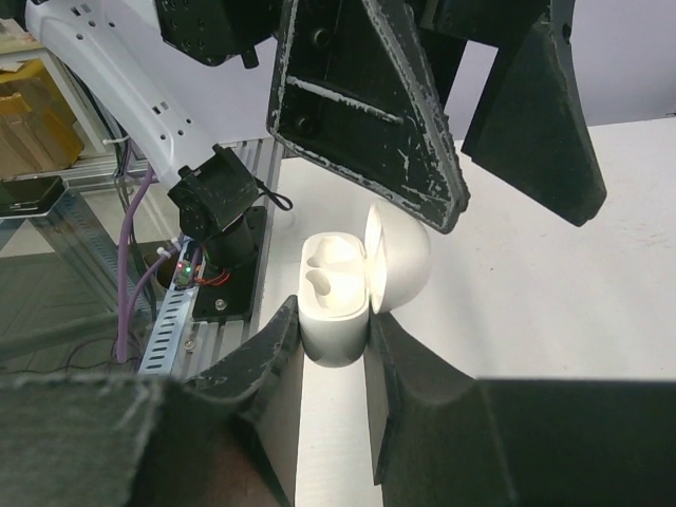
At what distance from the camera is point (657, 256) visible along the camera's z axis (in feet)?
1.52

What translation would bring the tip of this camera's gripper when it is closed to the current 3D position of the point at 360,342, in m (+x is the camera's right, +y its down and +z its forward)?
(0.008, 0.007, -0.030)

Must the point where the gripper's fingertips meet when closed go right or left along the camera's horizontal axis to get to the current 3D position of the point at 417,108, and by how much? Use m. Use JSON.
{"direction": "right", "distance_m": 0.024}

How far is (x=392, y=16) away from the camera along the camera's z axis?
0.391 feet

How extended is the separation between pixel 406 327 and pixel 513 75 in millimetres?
299

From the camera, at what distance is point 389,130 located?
0.420 feet

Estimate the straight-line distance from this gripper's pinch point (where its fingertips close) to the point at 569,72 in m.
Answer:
0.14

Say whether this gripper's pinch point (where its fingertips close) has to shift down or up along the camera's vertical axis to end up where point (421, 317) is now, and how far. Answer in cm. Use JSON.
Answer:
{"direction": "down", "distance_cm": 4.8}

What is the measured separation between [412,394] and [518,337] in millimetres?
393

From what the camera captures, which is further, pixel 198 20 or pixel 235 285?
pixel 235 285

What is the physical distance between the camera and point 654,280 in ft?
1.45

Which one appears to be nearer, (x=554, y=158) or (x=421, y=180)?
(x=421, y=180)

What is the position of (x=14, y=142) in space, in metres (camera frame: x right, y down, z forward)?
(-0.564, -0.198, 0.705)

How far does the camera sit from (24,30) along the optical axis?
377mm

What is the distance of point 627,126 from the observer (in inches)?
25.70

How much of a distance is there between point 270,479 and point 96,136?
2.685ft

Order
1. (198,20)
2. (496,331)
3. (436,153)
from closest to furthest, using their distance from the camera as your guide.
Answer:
(436,153)
(198,20)
(496,331)

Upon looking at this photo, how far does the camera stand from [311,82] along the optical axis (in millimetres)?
145

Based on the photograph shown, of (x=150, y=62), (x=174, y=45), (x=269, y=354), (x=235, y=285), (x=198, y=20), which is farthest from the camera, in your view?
(x=150, y=62)

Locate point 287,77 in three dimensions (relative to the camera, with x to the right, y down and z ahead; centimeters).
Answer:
(-1.8, -6.4, 14.6)

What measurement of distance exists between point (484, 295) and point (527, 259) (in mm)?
79

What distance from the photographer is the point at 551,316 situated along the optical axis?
1.392 feet

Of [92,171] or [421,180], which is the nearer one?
[421,180]

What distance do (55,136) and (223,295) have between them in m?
0.52

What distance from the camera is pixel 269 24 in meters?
0.25

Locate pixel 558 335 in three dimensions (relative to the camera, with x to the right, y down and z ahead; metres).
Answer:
(0.219, 0.079, 0.409)

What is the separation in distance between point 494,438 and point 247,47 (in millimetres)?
266
